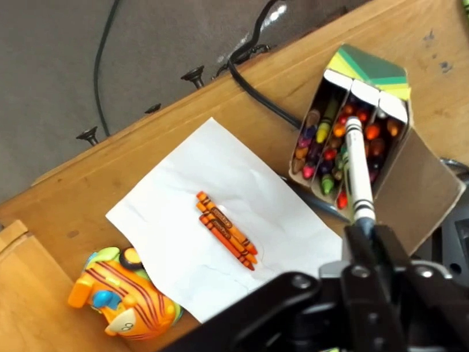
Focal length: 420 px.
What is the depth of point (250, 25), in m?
1.082
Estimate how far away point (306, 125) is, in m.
0.287
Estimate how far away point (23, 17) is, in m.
1.212
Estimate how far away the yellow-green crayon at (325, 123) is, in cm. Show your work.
Physical size: about 3.1 cm
Endpoints: (318, 142), (336, 97)
Size in pixels = sqrt((336 - 318)^2 + (142 - 97)^2) = 48 px
Distance from the camera = focal length * physical size / size in pixels = 420 * 3.1 / 48 = 27.1 cm
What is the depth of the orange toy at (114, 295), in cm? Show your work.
Physical size: about 11.2 cm
Endpoints: (83, 271), (162, 333)
Size in pixels = sqrt((162 - 83)^2 + (333 - 271)^2) = 100 px
Distance from the camera = focal length * physical size / size in pixels = 420 * 11.2 / 100 = 47.0 cm
